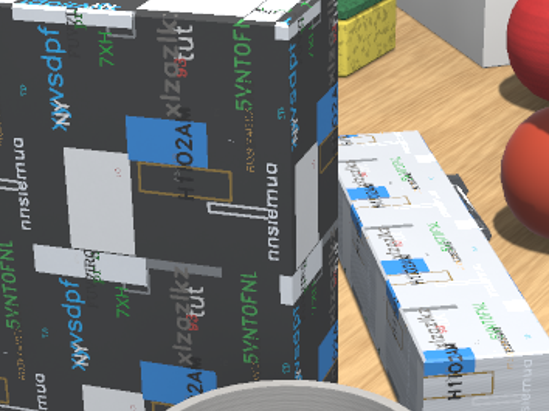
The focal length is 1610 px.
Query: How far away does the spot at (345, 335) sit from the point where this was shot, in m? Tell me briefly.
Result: The distance between the lens and the spot at (345, 335) is 0.593 m.
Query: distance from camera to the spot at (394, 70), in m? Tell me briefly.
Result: Measured from the camera, the spot at (394, 70) is 0.884 m away.
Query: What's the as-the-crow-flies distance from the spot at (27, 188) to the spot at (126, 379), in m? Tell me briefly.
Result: Going straight from the spot at (27, 188) to the spot at (126, 379) covers 0.057 m.
